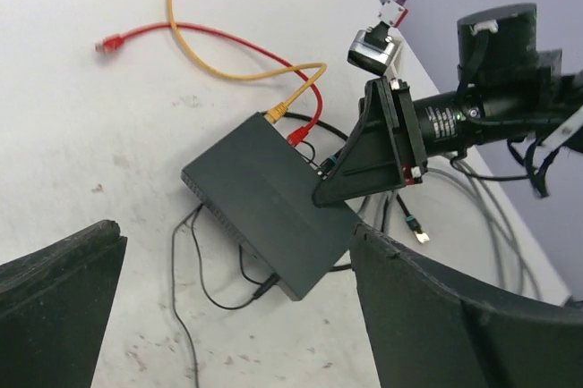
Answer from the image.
Q: Assuming the gripper stays put, which way should the yellow plug located at (278,109) be moved to align with it? Answer left or right.
A: left
Q: So in this frame, is the gripper off to the left or the right of the red plug located at (297,133)?
A: left
Q: Does the gripper undershoot the yellow plug located at (278,109) with its fingertips when it advances 100mm in its pointing direction? True or false?
A: true
